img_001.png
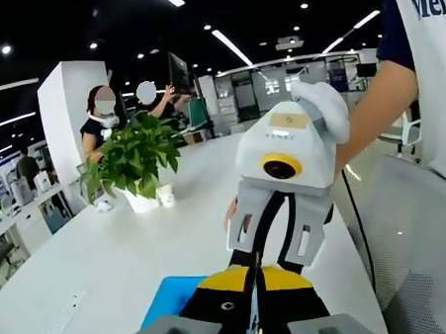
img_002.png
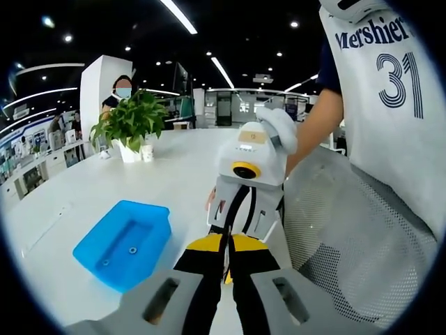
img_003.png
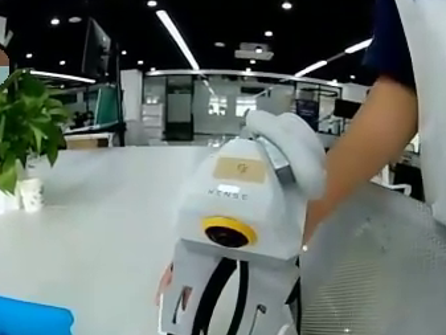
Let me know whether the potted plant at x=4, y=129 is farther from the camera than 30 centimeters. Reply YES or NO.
YES.
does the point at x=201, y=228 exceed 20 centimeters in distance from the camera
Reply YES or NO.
NO.
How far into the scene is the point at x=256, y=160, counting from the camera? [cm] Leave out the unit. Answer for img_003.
14.1
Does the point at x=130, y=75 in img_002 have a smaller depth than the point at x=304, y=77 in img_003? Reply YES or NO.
YES.
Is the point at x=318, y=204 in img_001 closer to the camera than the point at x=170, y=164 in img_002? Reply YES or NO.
YES.
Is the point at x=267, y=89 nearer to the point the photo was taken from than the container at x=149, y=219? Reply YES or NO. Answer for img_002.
NO.
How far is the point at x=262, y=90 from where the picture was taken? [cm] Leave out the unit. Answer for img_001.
496.3
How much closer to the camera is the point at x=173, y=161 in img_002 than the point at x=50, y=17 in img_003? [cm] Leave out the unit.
254.2
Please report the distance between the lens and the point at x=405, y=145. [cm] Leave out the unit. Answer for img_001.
141.3
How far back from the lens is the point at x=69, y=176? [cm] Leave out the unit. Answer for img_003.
90.1
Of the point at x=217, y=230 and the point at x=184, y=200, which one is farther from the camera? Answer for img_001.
point at x=184, y=200
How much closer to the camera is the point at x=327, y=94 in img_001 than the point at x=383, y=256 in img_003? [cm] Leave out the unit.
9.7
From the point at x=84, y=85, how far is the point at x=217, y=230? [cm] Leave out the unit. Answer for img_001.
356.3
